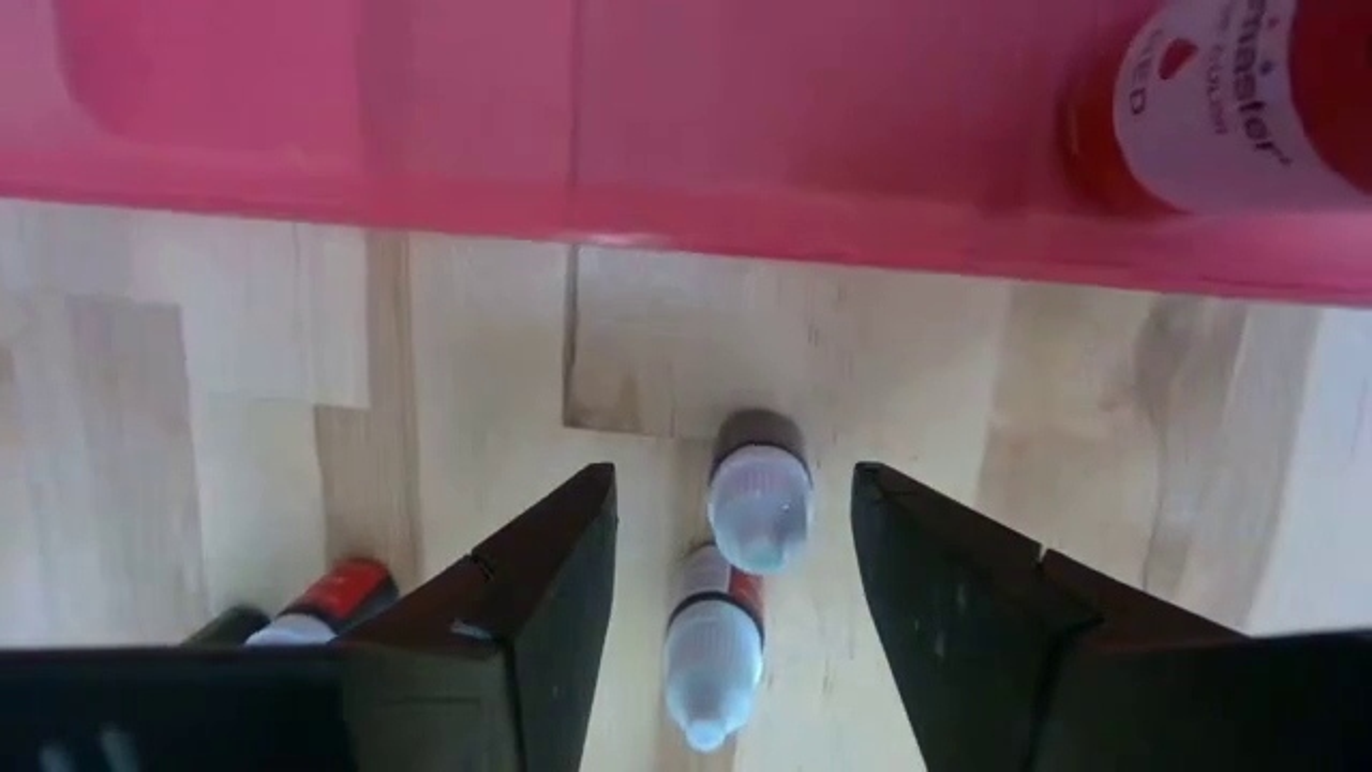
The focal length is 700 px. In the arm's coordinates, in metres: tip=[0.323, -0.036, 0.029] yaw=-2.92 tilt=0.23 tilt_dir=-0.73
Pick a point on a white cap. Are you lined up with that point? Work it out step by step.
White cap: pixel (759, 505)
Where the gripper would land: (750, 503)
Error right in the picture ≈ 0.001 m
Error up in the picture ≈ 0.000 m
Picture right, in the arm's axes = (cos(yaw), sin(yaw)) = (cos(-2.92), sin(-2.92)) = (-0.976, -0.220)
Picture up, in the arm's axes = (-sin(yaw), cos(yaw)) = (0.220, -0.976)
Move = error right × picture right + error up × picture up = 0.001 × (-0.976, -0.220) + 0.000 × (0.220, -0.976) = (-0.001, 0.000) m
Goal = tip + move = (0.323, -0.036) + (-0.001, 0.000) = (0.322, -0.036) m
Length of the move = √((-0.001)² + 0.000²) = 0.001 m
Lined up (within 0.02 m)? 0.001 < 0.02, so yes
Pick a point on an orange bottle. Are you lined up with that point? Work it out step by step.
Orange bottle: pixel (1216, 121)
Where the gripper would land: (750, 503)
Error right in the picture ≈ 0.054 m
Error up in the picture ≈ 0.054 m
Picture right, in the arm's axes = (cos(yaw), sin(yaw)) = (cos(-2.92), sin(-2.92)) = (-0.976, -0.220)
Picture up, in the arm's axes = (-sin(yaw), cos(yaw)) = (0.220, -0.976)
Move = error right × picture right + error up × picture up = 0.054 × (-0.976, -0.220) + 0.054 × (0.220, -0.976) = (-0.041, -0.065) m
Goal = tip + move = (0.323, -0.036) + (-0.041, -0.065) = (0.282, -0.101) m
Length of the move = √((-0.041)² + (-0.065)²) = 0.077 m
Lined up (within 0.02 m)? 0.077 ≥ 0.02, so no
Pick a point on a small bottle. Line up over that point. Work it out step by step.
Small bottle: pixel (717, 618)
Where the gripper would land: (750, 503)
Error right in the picture ≈ -0.006 m
Error up in the picture ≈ -0.024 m
Picture right, in the arm's axes = (cos(yaw), sin(yaw)) = (cos(-2.92), sin(-2.92)) = (-0.976, -0.220)
Picture up, in the arm's axes = (-sin(yaw), cos(yaw)) = (0.220, -0.976)
Move = error right × picture right + error up × picture up = -0.006 × (-0.976, -0.220) + (-0.024) × (0.220, -0.976) = (0.001, 0.025) m
Goal = tip + move = (0.323, -0.036) + (0.001, 0.025) = (0.324, -0.011) m
Length of the move = √(0.001² + 0.025²) = 0.025 m
Lined up already (within 0.02 m)? 0.025 ≥ 0.02, so no
